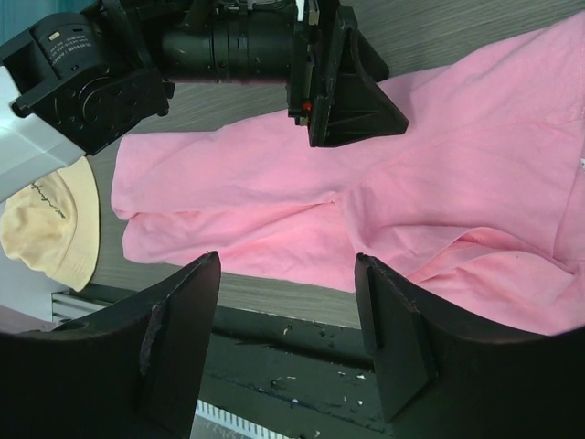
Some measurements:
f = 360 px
In this picture, the pink cloth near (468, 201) is left of the gripper or right? Answer: Right.
What's the remaining forward stroke to the pink cloth? Round it. Answer: 12 cm.
